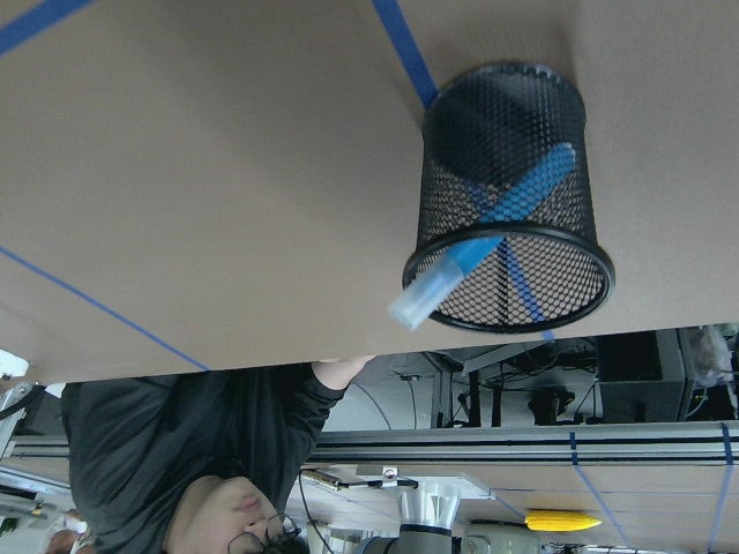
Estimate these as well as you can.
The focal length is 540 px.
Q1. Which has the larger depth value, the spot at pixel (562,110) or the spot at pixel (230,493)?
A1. spot at pixel (230,493)

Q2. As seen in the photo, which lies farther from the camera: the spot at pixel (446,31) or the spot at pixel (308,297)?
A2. spot at pixel (308,297)

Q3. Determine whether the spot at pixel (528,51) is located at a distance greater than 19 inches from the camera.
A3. No

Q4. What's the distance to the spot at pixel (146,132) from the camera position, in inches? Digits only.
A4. 13

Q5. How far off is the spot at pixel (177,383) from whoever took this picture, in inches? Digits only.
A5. 38

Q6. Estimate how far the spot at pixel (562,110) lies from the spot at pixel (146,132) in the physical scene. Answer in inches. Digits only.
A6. 9

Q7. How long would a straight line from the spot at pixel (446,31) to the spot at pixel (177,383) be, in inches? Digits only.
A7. 34

